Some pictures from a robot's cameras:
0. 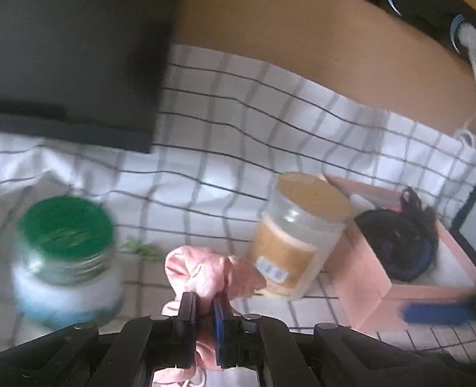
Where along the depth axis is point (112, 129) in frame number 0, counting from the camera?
29cm

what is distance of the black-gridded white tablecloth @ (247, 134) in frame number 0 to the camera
43cm

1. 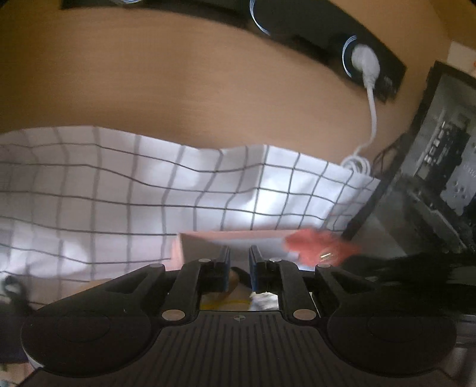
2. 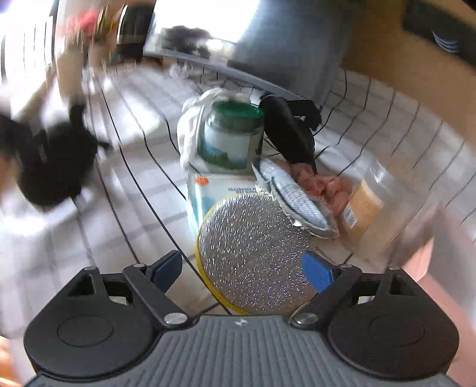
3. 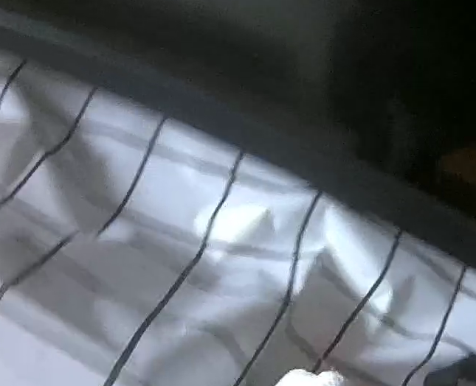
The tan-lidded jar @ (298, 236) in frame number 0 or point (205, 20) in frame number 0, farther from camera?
point (205, 20) in frame number 0

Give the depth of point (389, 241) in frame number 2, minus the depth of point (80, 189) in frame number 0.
-13cm

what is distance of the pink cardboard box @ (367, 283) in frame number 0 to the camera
31cm

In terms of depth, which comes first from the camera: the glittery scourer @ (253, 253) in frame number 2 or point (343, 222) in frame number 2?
the glittery scourer @ (253, 253) in frame number 2

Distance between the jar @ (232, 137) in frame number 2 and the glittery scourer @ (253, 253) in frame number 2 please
13cm

